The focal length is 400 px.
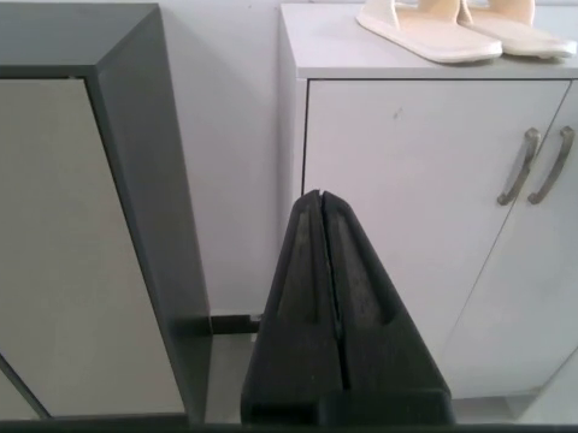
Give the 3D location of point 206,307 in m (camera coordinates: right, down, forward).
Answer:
(-0.190, 0.210, 0.903)

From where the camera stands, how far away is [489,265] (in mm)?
525

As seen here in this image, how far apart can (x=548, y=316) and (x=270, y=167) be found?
0.527 m

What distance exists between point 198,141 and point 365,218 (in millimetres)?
376

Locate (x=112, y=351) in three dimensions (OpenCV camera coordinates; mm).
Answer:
(-262, 201, 578)

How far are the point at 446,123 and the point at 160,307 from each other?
0.423 metres

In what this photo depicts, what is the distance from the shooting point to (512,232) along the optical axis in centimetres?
49.1

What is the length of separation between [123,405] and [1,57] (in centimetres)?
56.6

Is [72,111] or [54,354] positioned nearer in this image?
[72,111]

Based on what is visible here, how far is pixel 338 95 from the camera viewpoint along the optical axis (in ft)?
1.230

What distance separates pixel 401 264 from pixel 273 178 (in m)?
0.327

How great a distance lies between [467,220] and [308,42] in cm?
27.8

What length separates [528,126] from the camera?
404mm

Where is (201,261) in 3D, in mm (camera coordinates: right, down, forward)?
(-191, 99, 861)

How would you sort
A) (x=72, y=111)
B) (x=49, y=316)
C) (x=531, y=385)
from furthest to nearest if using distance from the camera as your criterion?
(x=531, y=385), (x=49, y=316), (x=72, y=111)

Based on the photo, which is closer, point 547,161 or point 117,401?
point 547,161

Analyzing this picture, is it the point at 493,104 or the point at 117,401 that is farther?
the point at 117,401

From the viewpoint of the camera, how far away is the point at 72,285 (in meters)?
0.495

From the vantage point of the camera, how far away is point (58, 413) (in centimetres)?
67.2

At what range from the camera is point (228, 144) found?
710mm

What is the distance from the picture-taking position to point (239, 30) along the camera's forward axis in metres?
0.609

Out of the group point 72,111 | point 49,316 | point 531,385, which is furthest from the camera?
point 531,385

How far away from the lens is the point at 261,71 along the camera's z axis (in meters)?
0.645
